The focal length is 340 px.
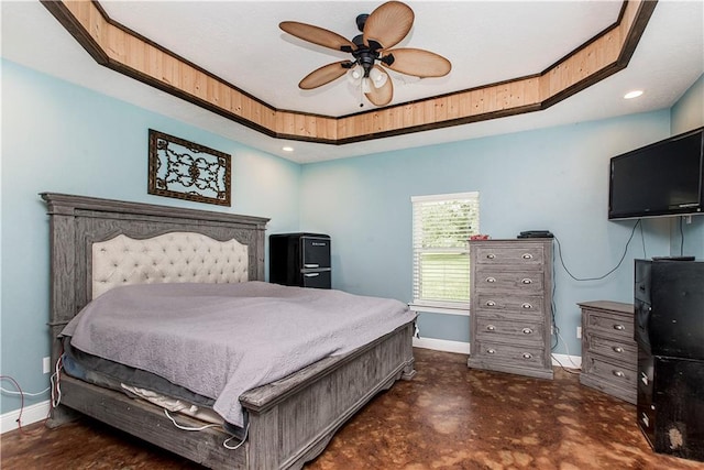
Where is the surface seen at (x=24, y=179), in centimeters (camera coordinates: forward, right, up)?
(233, -227, 38)

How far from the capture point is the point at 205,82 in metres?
3.00

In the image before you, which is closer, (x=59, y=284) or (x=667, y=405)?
(x=667, y=405)

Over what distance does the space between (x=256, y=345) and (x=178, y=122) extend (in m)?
2.69

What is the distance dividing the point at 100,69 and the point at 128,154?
0.73 meters

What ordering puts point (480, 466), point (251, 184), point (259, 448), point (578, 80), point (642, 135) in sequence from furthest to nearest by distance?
point (251, 184) → point (642, 135) → point (578, 80) → point (480, 466) → point (259, 448)

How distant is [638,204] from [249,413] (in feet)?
11.0

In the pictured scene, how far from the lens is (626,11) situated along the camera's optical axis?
2086mm

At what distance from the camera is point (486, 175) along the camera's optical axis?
12.8ft

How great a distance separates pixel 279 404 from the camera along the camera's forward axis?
1.63 metres

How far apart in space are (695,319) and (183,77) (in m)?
3.95

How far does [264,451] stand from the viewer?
60.5 inches

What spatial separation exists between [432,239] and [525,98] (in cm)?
182

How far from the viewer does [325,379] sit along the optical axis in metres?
1.98

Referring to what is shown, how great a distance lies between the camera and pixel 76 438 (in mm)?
2176

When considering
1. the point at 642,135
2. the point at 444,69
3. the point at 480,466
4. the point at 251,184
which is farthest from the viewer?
the point at 251,184

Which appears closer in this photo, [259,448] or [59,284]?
[259,448]

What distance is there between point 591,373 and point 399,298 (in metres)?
2.09

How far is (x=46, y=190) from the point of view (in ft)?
8.00

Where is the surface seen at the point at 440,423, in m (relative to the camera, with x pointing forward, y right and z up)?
(2.34, 0.62, -1.31)

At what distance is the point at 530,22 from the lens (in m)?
2.31

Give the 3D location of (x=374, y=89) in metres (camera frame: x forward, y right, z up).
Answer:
(2.44, 0.16, 1.06)

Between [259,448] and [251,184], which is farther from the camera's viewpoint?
[251,184]
